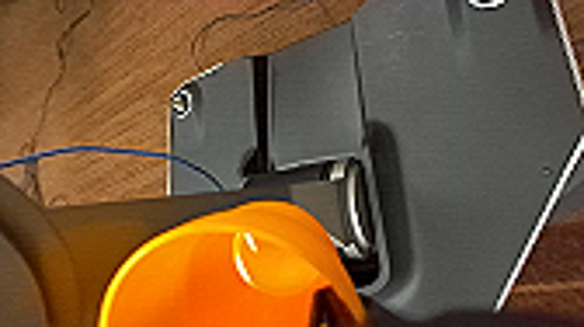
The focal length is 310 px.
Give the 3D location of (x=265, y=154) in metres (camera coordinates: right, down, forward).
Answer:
(-0.045, -0.015, 0.555)

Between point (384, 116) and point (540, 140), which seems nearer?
point (540, 140)

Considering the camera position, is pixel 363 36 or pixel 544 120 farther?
pixel 363 36

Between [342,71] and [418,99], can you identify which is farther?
[342,71]

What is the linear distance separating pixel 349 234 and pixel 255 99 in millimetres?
323

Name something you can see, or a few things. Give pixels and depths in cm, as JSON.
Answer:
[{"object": "yellow bowl", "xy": [231, 269], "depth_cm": 15.9}]

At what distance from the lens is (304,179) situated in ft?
1.276

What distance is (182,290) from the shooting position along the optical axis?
5.49 inches

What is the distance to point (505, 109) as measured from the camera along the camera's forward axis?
36.1cm

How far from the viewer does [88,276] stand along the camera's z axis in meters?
0.144

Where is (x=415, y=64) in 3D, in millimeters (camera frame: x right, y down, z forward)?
(165, -132, 418)

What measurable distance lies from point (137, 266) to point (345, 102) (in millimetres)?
427

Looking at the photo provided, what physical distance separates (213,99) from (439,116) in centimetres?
40.8

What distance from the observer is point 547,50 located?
1.136ft

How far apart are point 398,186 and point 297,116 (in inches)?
8.91

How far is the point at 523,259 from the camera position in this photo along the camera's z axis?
1.070 ft

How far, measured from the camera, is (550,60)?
1.127 feet

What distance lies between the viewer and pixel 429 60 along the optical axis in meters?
0.410
